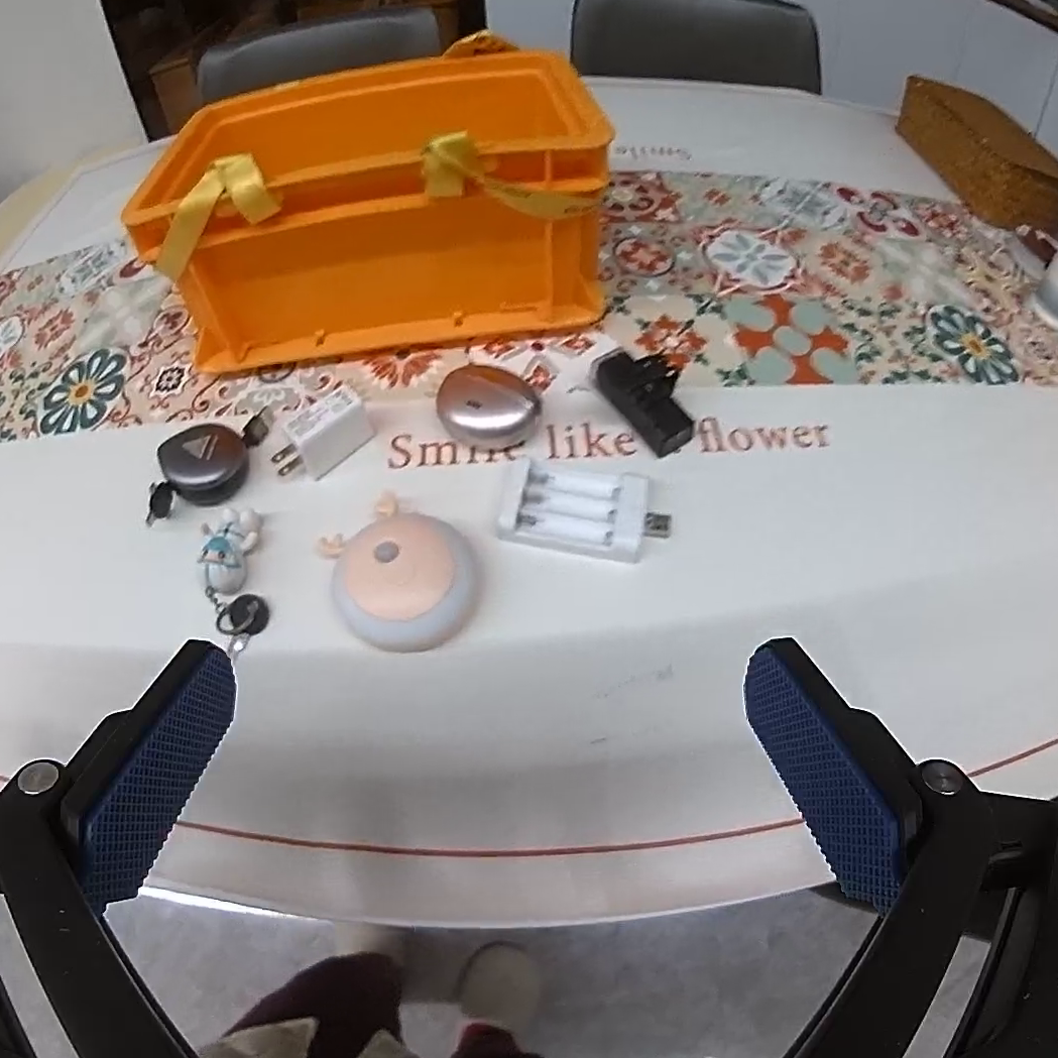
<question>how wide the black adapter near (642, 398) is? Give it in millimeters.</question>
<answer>about 43 millimeters</answer>
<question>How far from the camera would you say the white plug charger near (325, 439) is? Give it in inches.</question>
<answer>about 13.6 inches</answer>
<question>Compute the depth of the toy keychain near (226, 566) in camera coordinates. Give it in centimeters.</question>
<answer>about 30.6 centimeters</answer>
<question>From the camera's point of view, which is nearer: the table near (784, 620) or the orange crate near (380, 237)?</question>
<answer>the table</answer>
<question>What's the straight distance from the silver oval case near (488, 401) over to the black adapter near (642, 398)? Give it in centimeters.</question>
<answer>about 8.9 centimeters</answer>
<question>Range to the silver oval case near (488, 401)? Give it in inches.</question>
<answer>about 13.7 inches</answer>
